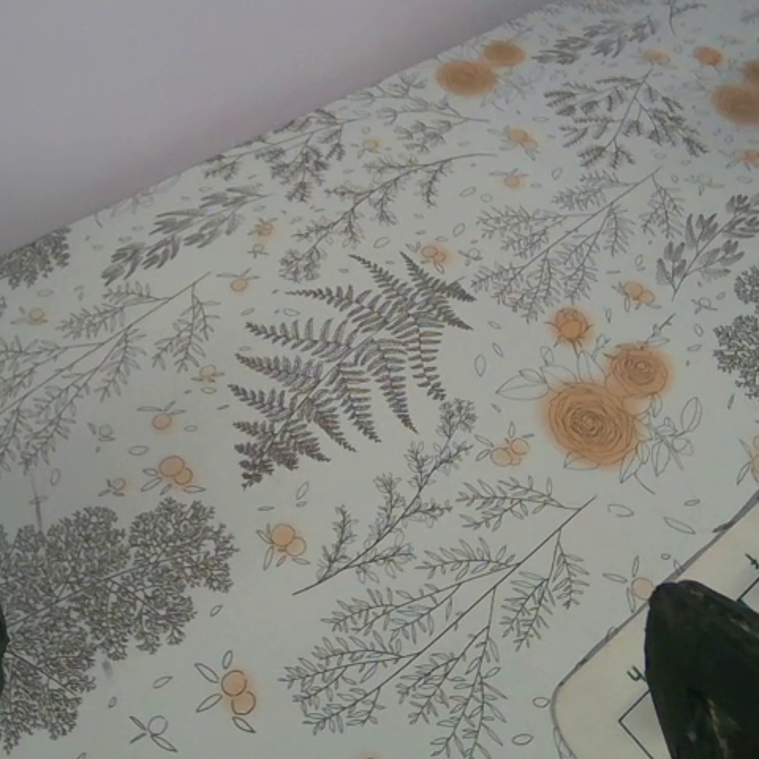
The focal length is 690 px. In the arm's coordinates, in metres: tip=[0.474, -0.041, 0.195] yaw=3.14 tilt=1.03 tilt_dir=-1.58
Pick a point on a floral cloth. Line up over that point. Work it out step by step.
Floral cloth: pixel (326, 427)
Going straight down, the gripper lands at: (323, 754)
Offset right in the picture ≈ 0.004 m
Offset up in the picture ≈ 0.134 m
Picture right, in the arm's axes = (cos(yaw), sin(yaw)) = (cos(3.14), sin(3.14)) = (-1.000, 0.002)
Picture up, in the arm's axes = (-sin(yaw), cos(yaw)) = (-0.002, -1.000)
Move = offset right × picture right + offset up × picture up = 0.004 × (-1.000, 0.002) + 0.134 × (-0.002, -1.000) = (-0.004, -0.134) m
Goal = tip + move = (0.474, -0.041) + (-0.004, -0.134) = (0.470, -0.175) m
Length of the move = √((-0.004)² + (-0.134)²) = 0.134 m
Lined up already (within 0.02 m)? 0.134 ≥ 0.02, so no
